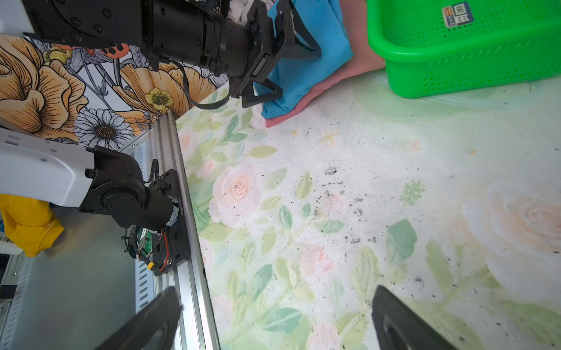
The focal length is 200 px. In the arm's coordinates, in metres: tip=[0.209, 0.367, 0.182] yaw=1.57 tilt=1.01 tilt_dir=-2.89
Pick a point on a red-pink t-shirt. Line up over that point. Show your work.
Red-pink t-shirt: at (361, 57)
Going straight down, the gripper lands at: (326, 296)
Gap right in the picture ≈ 0.100 m
Gap up in the picture ≈ 0.301 m
Picture right, in the arm's axes = (cos(yaw), sin(yaw)) = (cos(1.57), sin(1.57)) = (0.001, 1.000)
Picture up, in the arm's axes = (-sin(yaw), cos(yaw)) = (-1.000, 0.001)
Move = gap right × picture right + gap up × picture up = 0.100 × (0.001, 1.000) + 0.301 × (-1.000, 0.001) = (-0.301, 0.100) m
Goal = tip + move = (0.209, 0.367) + (-0.301, 0.100) = (-0.092, 0.467) m
Distance to move = √((-0.301)² + 0.100²) = 0.317 m
Lined up before the move (within 0.02 m)? 0.317 ≥ 0.02, so no
